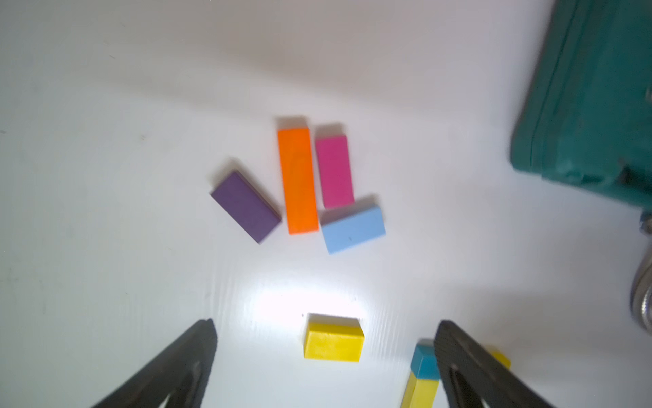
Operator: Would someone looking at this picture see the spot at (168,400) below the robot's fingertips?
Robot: Yes.
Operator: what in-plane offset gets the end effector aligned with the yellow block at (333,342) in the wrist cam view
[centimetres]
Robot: Translate 0.9 cm to the right and 13.7 cm down.
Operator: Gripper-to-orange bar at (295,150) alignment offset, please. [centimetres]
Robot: About 2.6 cm to the left and 3.7 cm up.
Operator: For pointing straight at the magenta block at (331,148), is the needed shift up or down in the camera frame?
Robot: Up from the camera's view.
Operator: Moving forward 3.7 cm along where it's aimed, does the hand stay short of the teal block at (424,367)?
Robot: Yes
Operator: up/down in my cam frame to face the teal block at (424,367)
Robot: Direction: down.
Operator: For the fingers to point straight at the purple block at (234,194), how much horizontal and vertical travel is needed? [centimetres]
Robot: The offset is 7.9 cm to the left and 0.5 cm up.
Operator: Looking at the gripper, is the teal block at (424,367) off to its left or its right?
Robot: Right.
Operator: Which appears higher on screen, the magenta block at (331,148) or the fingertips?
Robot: The magenta block at (331,148) is higher in the picture.
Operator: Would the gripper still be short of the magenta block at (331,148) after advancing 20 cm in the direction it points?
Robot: No
